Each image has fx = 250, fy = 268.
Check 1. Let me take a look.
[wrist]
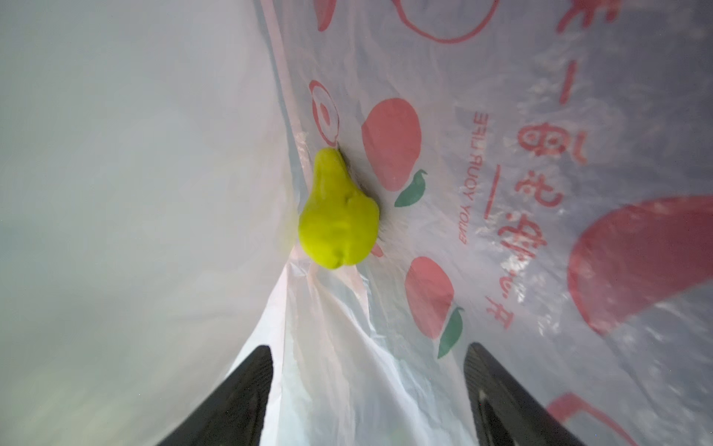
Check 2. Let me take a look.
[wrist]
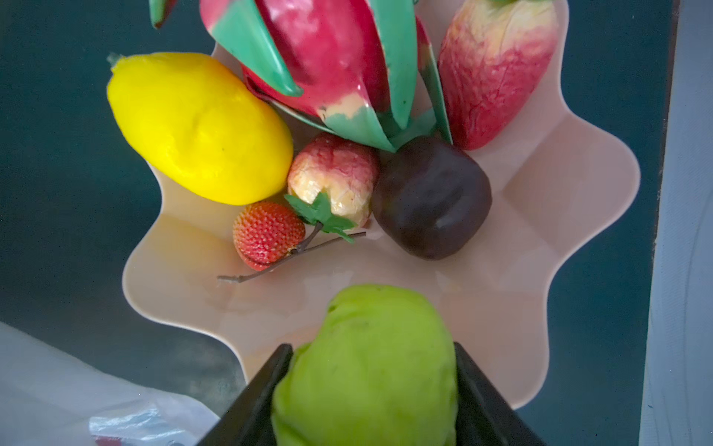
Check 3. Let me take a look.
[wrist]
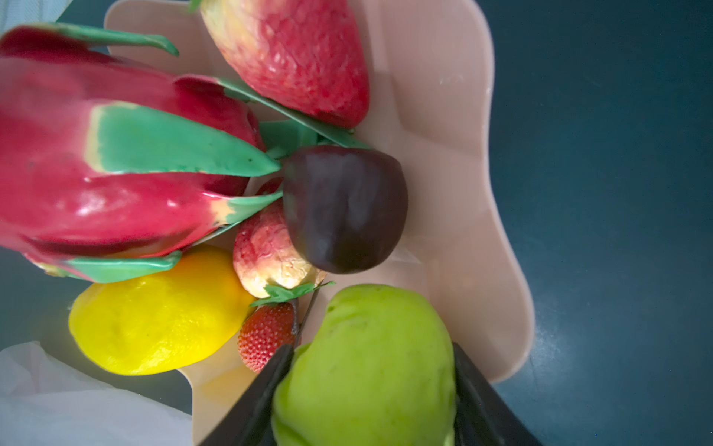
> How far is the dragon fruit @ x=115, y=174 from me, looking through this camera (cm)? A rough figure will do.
approx. 8 cm
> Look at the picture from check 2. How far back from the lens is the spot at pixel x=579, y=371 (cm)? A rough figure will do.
approx. 24 cm
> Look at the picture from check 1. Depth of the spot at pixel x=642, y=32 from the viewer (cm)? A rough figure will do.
approx. 6 cm
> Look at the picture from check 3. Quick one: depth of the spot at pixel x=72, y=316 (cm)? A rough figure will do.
approx. 13 cm
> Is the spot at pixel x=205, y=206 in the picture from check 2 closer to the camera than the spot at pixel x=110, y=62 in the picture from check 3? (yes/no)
no
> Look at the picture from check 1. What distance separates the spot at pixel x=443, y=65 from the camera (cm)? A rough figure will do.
approx. 10 cm
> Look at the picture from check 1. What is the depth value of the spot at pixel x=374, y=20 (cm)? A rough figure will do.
approx. 12 cm
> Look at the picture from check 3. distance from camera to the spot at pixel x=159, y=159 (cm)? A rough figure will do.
approx. 9 cm
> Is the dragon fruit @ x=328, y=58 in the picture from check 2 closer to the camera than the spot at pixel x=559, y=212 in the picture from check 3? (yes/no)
yes
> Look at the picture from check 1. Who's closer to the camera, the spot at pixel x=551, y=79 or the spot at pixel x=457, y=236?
the spot at pixel x=551, y=79
